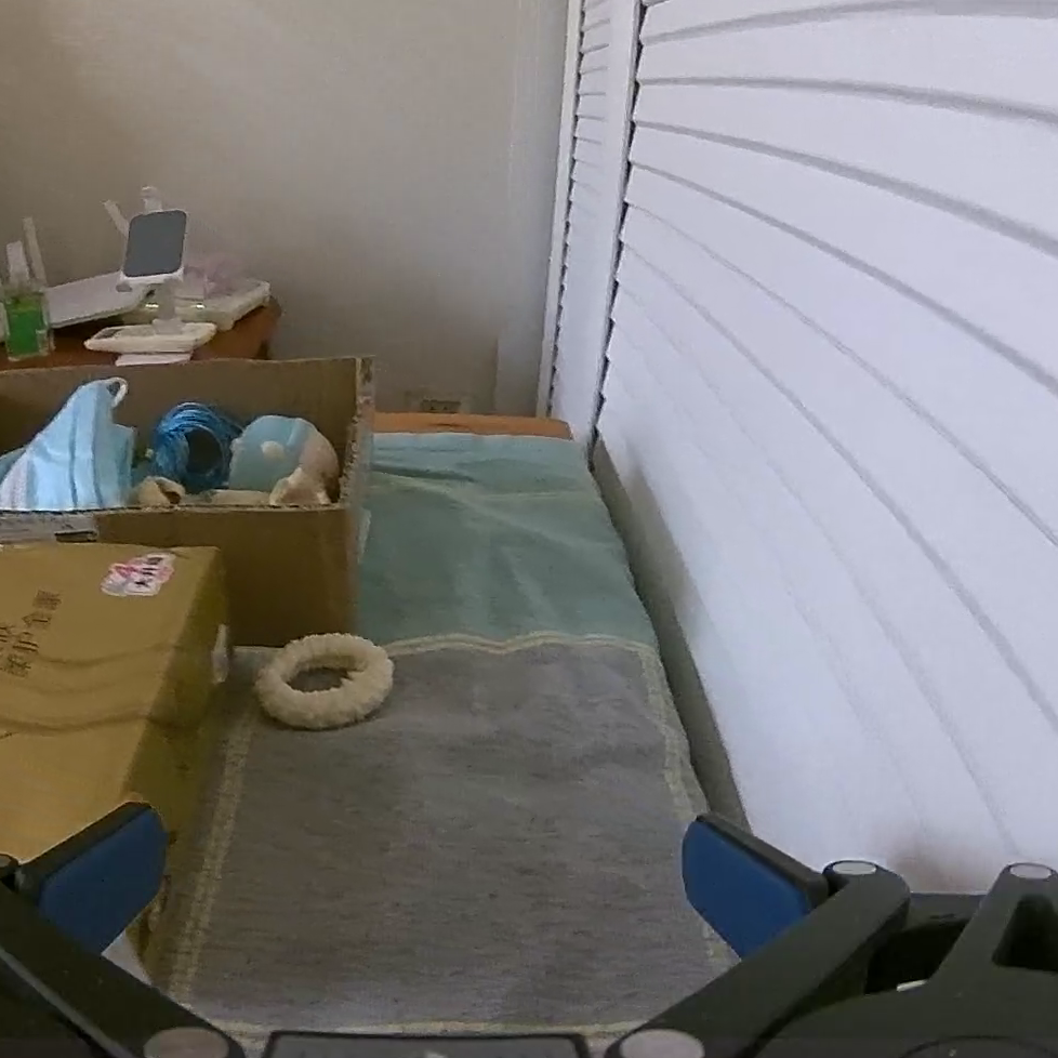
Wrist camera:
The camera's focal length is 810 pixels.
Getting the cream scrunchie seen at (336, 705) to the white slatted shutter seen at (955, 455) means moving it which way on screen, right or left? Answer: Right.
Toward the cream scrunchie seen at (336, 705), how far does the cardboard box seen at (289, 558) need to go in each camera direction: left/right, up/down, forward/back? Answer in metres. Answer: Right: 0.02 metres / down: 0.05 metres / back: 0.01 metres.
Does the white slatted shutter seen at (955, 455) have to move farther from or closer to the camera to get to the cream scrunchie seen at (336, 705)? Answer: Farther.
Compared with the cream scrunchie seen at (336, 705), is the blue face mask seen at (73, 465) further right or left in the photo? Answer: Left.
Toward the cream scrunchie seen at (336, 705), does the white slatted shutter seen at (955, 455) need to move up or down in the image? Answer: Down.
Is the cream scrunchie seen at (336, 705) narrower than 0.067 metres or not? Answer yes or no. Answer: Yes.
In this photo, would you say the cream scrunchie seen at (336, 705) is down or up from the blue face mask seen at (73, 465)? Answer: Down.
If the white slatted shutter seen at (955, 455) is the reference, is the blue face mask seen at (73, 465) farther from the camera or closer? Answer: Farther.
